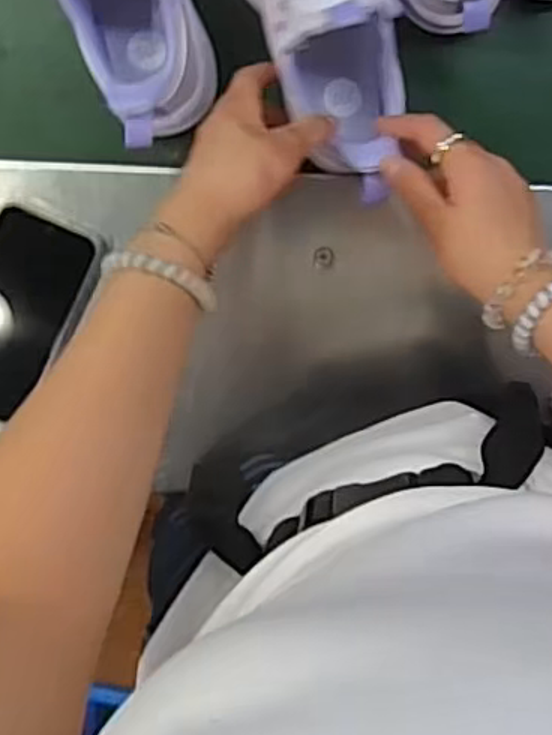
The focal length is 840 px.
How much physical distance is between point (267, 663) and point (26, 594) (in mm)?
149

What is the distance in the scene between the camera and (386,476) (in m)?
0.423

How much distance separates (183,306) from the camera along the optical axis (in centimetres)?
42.8

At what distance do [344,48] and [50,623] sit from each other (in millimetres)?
378

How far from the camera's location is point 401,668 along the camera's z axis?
23.0 centimetres

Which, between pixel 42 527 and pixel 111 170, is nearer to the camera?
pixel 42 527

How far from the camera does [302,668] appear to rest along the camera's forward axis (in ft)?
0.772

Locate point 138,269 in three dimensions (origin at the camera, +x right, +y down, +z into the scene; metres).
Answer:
(-0.065, -0.050, 0.418)

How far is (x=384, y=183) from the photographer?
49.8 centimetres

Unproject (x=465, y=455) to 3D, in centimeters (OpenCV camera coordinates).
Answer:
(9.7, 4.2, 42.2)

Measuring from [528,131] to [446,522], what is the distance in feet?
1.233

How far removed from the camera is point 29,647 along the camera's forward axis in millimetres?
347

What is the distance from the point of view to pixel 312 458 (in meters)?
0.484

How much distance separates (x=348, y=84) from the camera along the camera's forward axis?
1.772 ft

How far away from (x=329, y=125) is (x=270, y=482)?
0.213m

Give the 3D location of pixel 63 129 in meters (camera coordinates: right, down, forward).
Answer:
(-0.151, -0.174, 0.608)

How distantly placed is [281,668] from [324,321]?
1.249 feet

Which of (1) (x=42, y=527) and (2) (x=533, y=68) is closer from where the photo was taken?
(1) (x=42, y=527)

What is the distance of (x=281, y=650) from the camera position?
0.804 feet

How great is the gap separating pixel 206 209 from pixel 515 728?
30.1 centimetres
